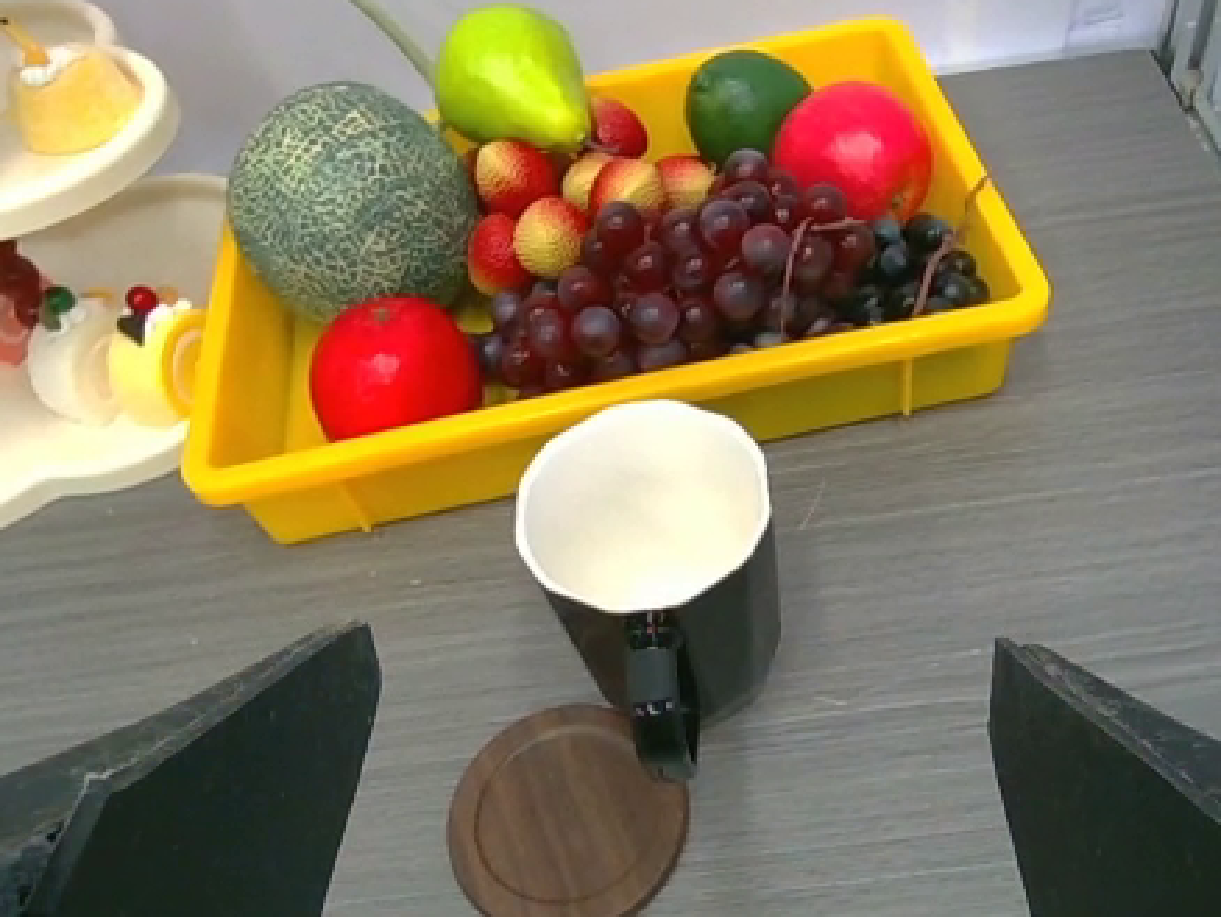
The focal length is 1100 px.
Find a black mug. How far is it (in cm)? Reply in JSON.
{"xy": [645, 503], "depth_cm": 37.5}
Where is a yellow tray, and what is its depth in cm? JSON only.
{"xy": [249, 455], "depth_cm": 49.4}
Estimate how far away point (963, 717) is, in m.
0.411
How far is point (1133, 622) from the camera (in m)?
0.425
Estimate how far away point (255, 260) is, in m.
0.506
